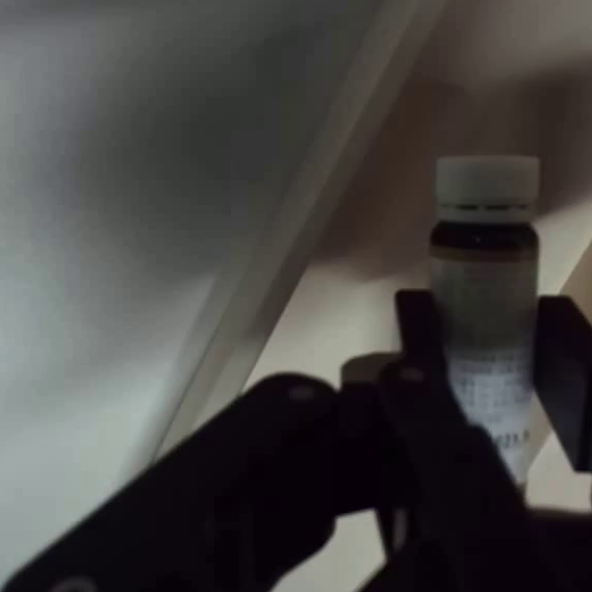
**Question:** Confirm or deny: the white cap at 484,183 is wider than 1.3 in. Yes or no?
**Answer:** no

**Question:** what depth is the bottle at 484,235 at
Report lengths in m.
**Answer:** Close to 0.155 m.

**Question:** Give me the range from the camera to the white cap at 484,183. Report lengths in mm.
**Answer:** Somewhere near 154 mm.

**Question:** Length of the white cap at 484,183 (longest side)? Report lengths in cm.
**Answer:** Maybe 2.1 cm.

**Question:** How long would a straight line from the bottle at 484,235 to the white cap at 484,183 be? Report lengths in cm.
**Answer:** I'd say 1.1 cm.

